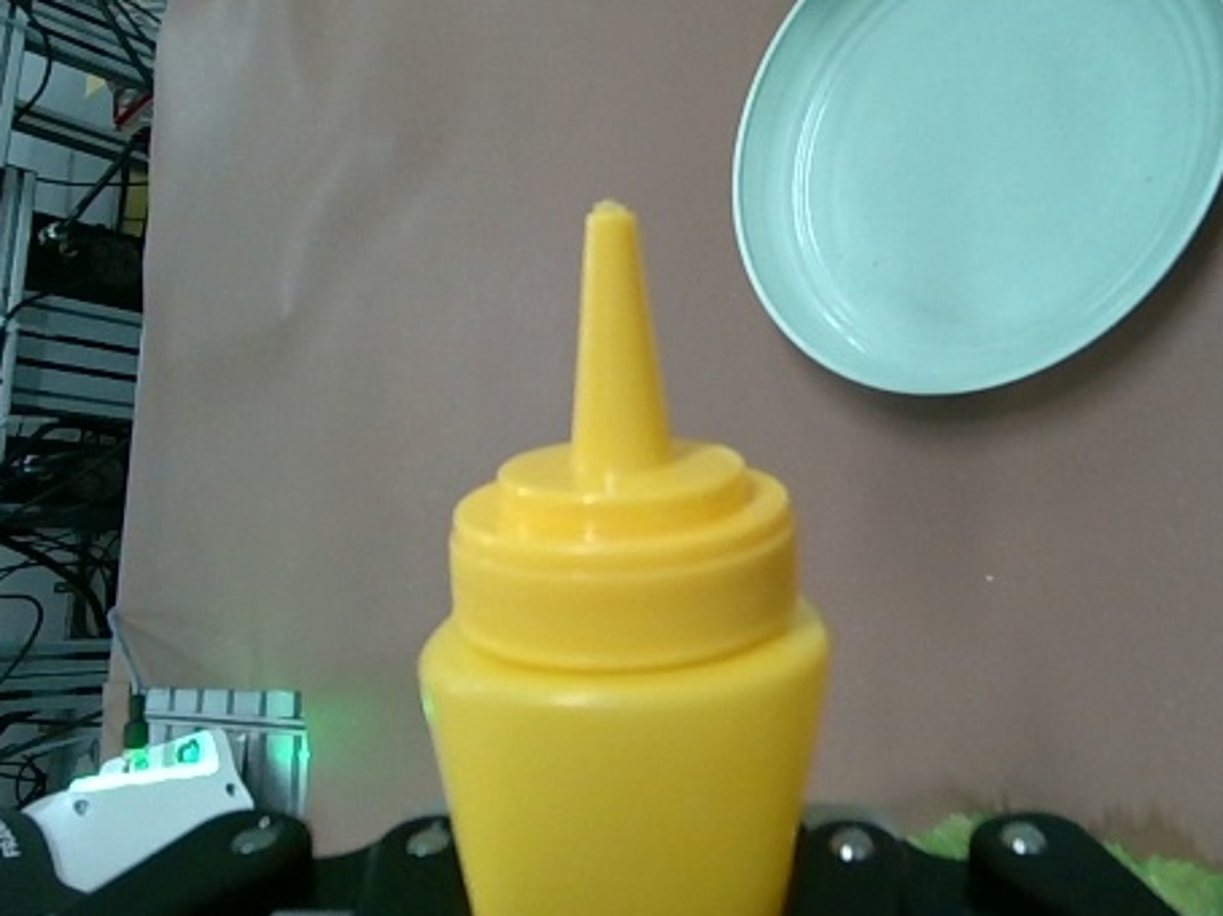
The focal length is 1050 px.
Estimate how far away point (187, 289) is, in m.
0.80
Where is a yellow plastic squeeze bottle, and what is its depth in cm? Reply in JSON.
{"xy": [623, 669], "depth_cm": 9.3}
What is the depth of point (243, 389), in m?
0.71
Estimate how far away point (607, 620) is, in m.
0.09
